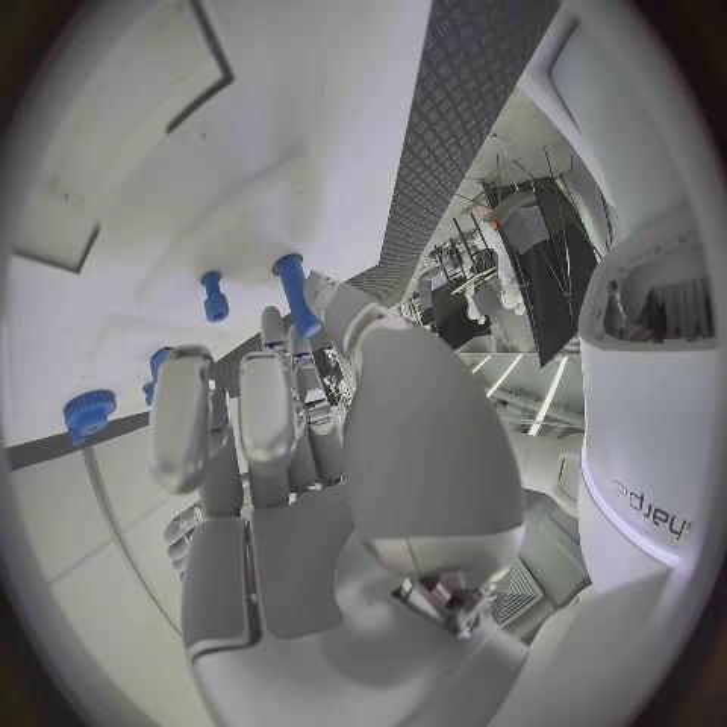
The camera's distance to the point at (x=462, y=206) comes out to 164.8 cm.
From the point at (x=462, y=206) to the point at (x=521, y=211) it is 63.3 cm.
Relative to the camera, the point at (x=223, y=234) sits at a depth of 7.7 cm.
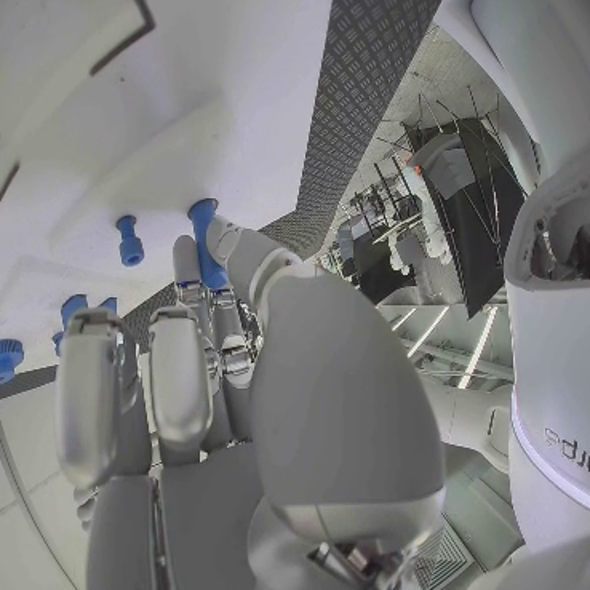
The camera's distance to the point at (x=285, y=123) comes out to 11.4 cm.
From the point at (x=443, y=183) to the point at (x=285, y=123) it is 202.8 cm.
Relative to the camera, the point at (x=443, y=183) sits at a depth of 152.5 cm.
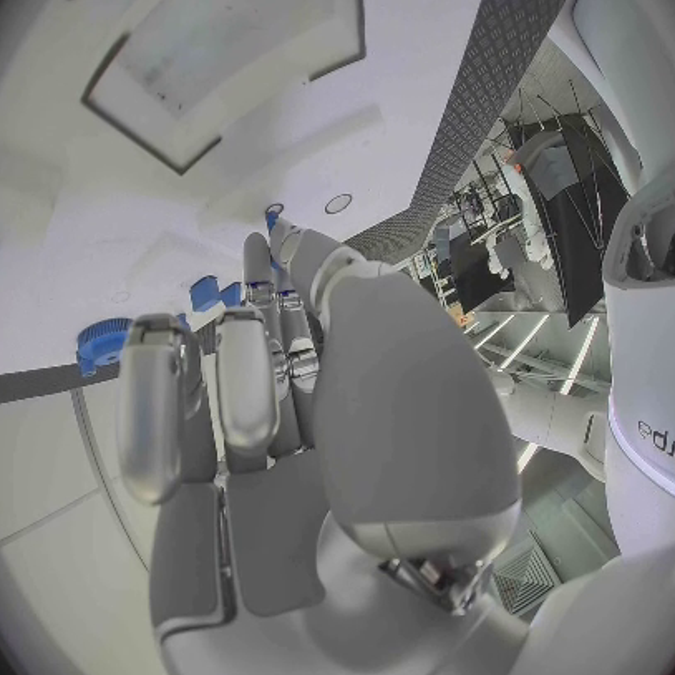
The camera's distance to the point at (x=194, y=264) comes out to 13.6 cm.
From the point at (x=400, y=151) to the point at (x=327, y=165) it is 5.8 cm.
Relative to the camera, the point at (x=375, y=110) sits at a depth of 8.7 cm.
